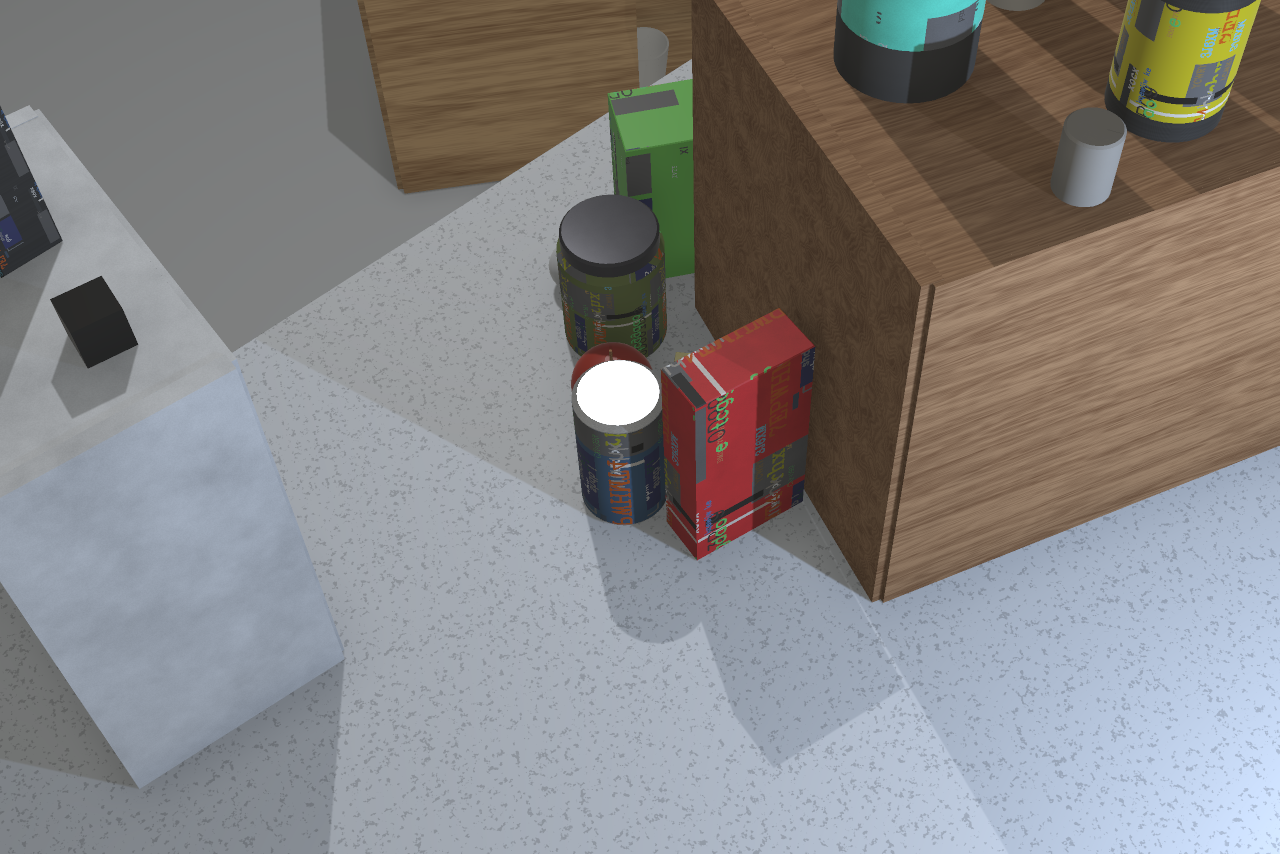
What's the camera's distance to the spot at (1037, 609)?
114 centimetres
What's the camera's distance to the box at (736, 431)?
108 centimetres
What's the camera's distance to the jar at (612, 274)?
120 centimetres
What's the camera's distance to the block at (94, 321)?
86 centimetres
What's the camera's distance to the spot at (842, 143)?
95 centimetres
